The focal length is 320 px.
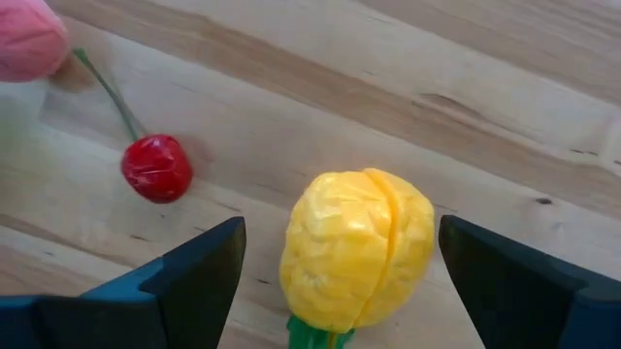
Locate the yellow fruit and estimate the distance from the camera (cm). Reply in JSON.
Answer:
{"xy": [358, 249], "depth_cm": 8.4}

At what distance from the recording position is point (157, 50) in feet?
0.41

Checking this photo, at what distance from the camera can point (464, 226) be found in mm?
95

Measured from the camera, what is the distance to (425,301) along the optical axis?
13.9 centimetres

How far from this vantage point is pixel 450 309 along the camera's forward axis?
140mm

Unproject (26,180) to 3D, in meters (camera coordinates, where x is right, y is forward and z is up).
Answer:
(-0.121, 0.130, -0.002)

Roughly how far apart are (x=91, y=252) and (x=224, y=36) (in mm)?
108

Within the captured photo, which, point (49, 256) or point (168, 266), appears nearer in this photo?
point (168, 266)

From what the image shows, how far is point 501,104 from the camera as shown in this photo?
0.430 feet

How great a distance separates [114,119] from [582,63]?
0.20 meters

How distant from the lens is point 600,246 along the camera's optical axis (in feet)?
0.45

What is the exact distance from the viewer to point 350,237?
84mm

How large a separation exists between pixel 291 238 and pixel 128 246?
3.28 inches

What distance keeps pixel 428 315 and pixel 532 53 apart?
120 millimetres

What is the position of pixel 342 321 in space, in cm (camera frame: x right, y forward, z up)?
(0.8, 9.1, -4.2)

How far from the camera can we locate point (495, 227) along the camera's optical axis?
136mm

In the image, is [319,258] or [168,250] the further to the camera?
[168,250]

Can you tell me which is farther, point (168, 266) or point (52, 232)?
point (52, 232)
